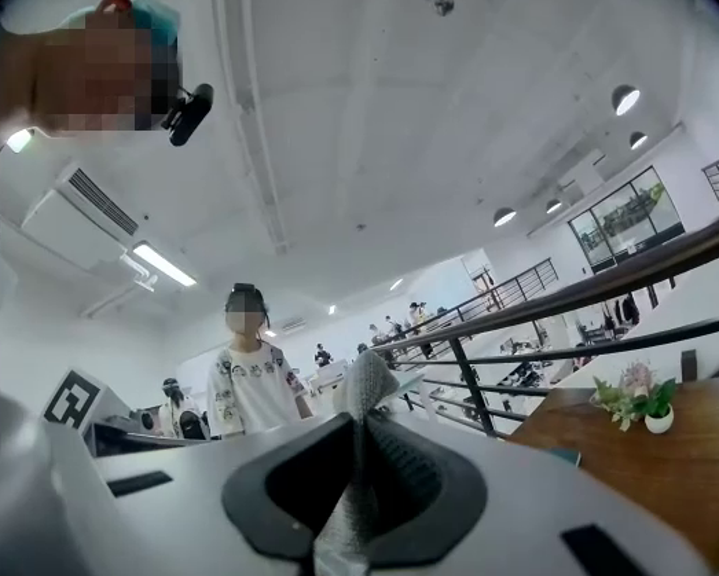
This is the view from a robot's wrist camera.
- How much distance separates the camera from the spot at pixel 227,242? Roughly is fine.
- 294 cm
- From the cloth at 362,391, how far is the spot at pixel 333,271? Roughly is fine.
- 400 cm
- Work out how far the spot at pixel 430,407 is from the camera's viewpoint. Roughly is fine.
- 133 cm
